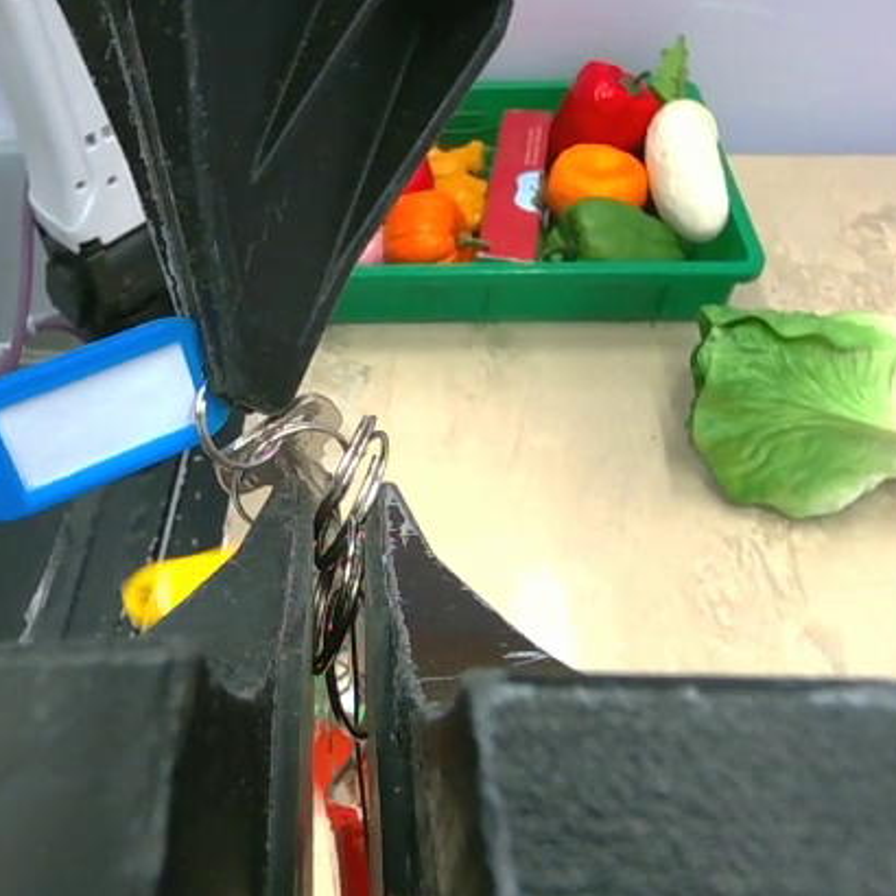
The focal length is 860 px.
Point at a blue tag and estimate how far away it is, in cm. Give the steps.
Location: (71, 420)
Edge pixels: (45, 362), (92, 489)
Span in pixels = sqrt((92 - 45)^2 + (489 - 362)^2) = 135 px
Physical span: about 2.2 cm
Distance from the camera = focal length * physical span / span in pixels = 860 * 2.2 / 135 = 14.0 cm
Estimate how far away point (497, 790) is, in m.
0.03
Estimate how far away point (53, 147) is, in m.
0.45
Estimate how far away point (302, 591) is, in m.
0.09
